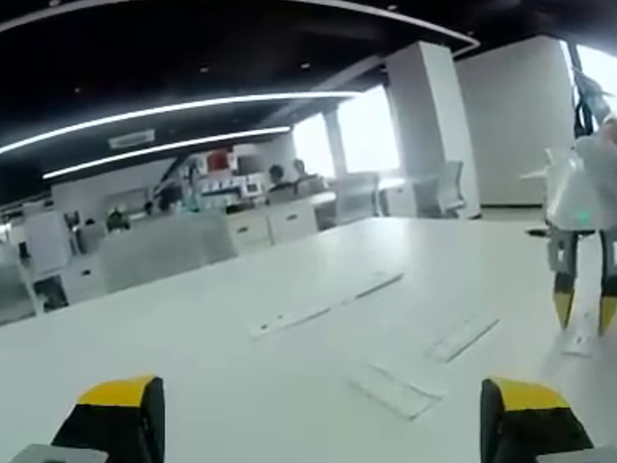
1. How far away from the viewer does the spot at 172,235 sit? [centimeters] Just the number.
106
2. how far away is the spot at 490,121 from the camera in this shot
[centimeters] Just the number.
406
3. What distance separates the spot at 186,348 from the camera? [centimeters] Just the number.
44
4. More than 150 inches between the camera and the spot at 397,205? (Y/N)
N
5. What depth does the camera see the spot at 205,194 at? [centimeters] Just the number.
503
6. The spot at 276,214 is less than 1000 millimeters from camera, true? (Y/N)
N
